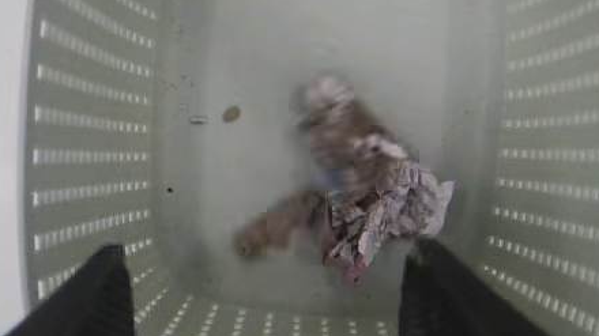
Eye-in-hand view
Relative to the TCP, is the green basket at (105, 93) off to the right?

no

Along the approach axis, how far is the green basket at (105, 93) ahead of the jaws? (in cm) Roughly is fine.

Roughly 10 cm ahead of the tips.

